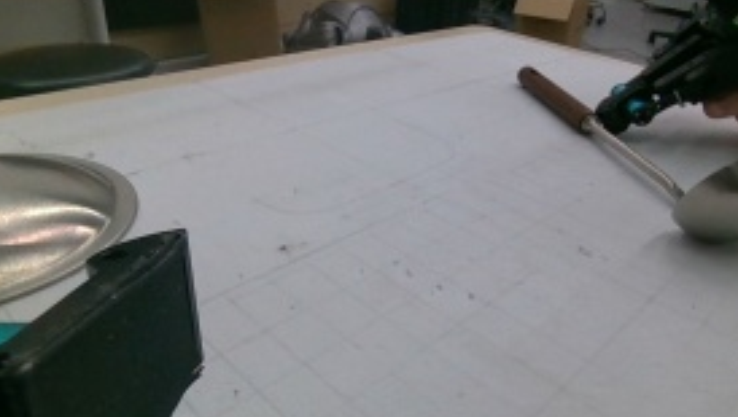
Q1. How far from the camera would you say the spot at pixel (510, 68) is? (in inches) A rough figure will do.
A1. around 23 inches

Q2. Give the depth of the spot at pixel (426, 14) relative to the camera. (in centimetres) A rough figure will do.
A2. around 297 centimetres

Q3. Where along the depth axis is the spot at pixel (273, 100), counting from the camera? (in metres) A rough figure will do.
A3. around 0.46 metres

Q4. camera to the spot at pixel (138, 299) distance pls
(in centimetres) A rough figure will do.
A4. around 8 centimetres

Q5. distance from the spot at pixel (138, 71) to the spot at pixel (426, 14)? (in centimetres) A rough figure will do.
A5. around 213 centimetres

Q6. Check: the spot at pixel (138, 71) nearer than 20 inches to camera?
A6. no

